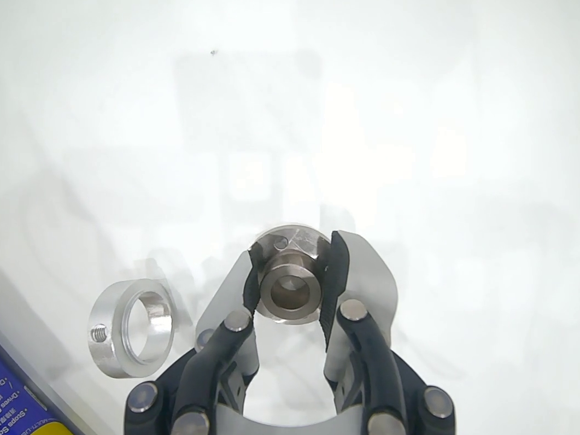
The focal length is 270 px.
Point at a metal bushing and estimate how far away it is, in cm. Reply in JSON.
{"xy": [111, 349], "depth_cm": 11.1}
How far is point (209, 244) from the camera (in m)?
0.141
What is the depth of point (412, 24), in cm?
10.7
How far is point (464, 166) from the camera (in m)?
0.125
